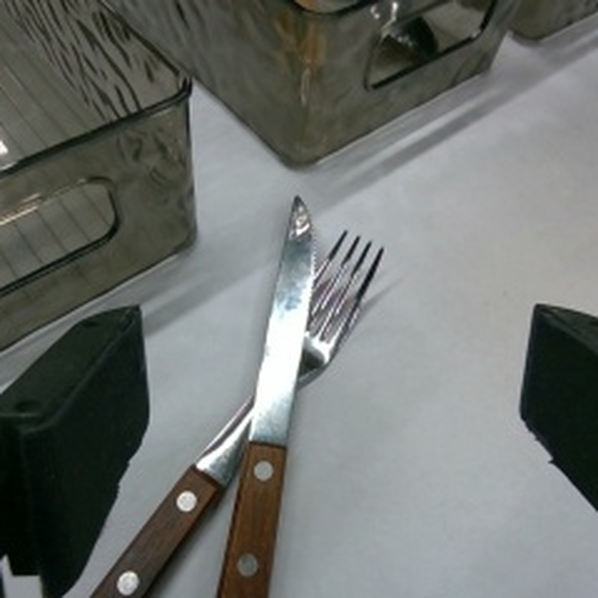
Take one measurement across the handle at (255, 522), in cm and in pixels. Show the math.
Real size ≈ 1.4 cm
Edges: (233, 518), (277, 526)
Size in the image = √((277 - 233)² + (526 - 518)²) = 45 px
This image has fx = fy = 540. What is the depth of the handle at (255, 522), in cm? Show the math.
Distance = focal length × real size / size in the image = 540 × 1.4 / 45 = 16.8 cm
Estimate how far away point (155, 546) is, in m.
0.16
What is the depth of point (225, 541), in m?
0.17
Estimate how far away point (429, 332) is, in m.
0.21
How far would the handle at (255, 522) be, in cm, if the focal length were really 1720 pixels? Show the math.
Distance = focal length × real size / size in the image = 1720 × 1.4 / 45 = 53.5 cm
